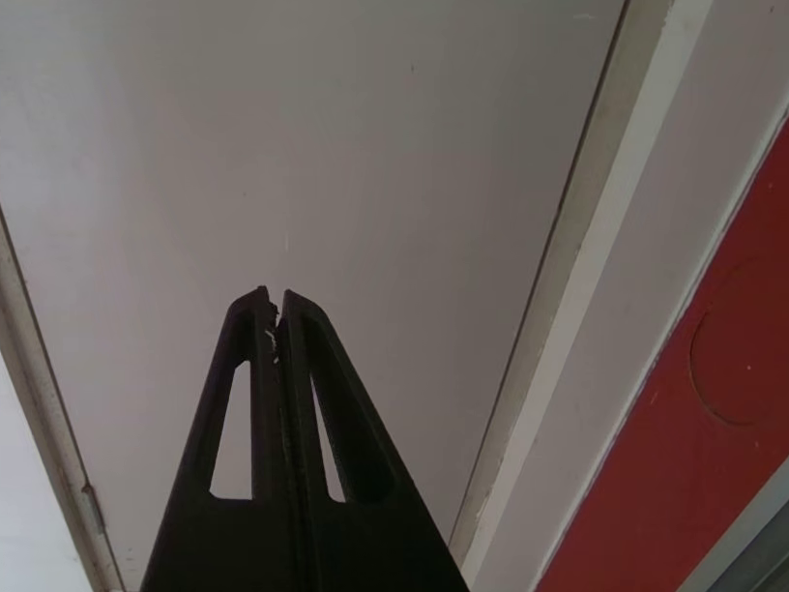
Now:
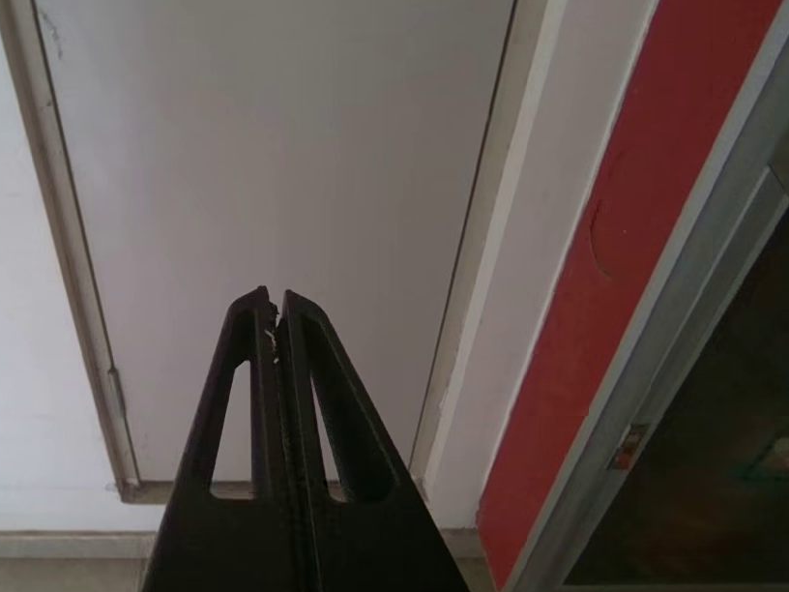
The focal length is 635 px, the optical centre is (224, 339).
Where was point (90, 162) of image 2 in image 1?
[45, 265]
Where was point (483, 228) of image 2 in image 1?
[543, 333]
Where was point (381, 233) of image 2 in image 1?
[414, 340]
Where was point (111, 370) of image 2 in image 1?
[86, 487]
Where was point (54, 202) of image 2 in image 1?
[2, 312]
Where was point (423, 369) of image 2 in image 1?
[459, 480]
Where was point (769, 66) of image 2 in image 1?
out of view
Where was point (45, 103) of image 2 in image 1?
out of view
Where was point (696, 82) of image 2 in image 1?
out of view
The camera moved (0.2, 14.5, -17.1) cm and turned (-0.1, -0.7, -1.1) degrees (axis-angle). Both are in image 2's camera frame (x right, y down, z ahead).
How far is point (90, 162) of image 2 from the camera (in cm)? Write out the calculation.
In image 1: (45, 265)
Lens distortion: small
Corrected for the turn = (45, 265) rotated by (0.1, 0.7, 1.1) degrees = (55, 261)
Disparity in y = 261 - 162 = 99 px
Pixels from centre = 261 - 339 = -78 px
Depth = (focal length · move down - pixels from centre · move ahead) / disparity = (635 · 14.5 - (-78) · (-17.1)) / 99 = (9207.5 - 1333.8) / 99 = 7873.7 / 99 = 79.5 cm
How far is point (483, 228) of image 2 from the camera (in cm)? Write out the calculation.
In image 1: (543, 333)
Lens distortion: small
Corrected for the turn = (543, 333) rotated by (0.1, 0.7, 1.1) degrees = (553, 338)
Disparity in y = 338 - 228 = 110 px
Pixels from centre = 338 - 339 = -1 px
Depth = (focal length · move down - pixels from centre · move ahead) / disparity = (635 · 14.5 - (-1) · (-17.1)) / 110 = (9207.5 - 17.1) / 110 = 9190.4 / 110 = 83.5 cm
